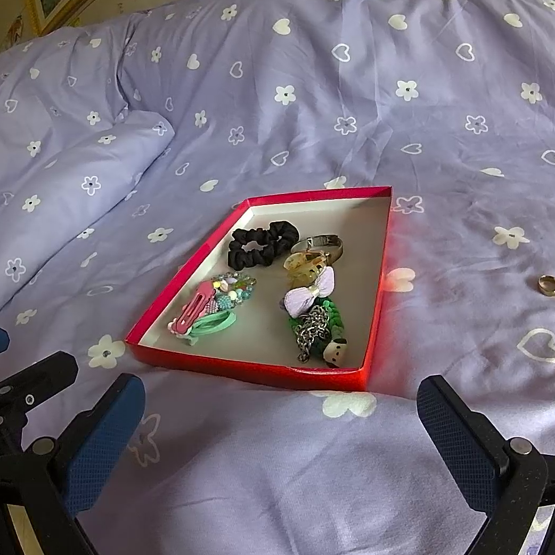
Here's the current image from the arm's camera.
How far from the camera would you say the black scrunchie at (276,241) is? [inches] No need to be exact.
about 15 inches
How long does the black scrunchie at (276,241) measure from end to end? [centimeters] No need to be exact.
about 8 centimeters
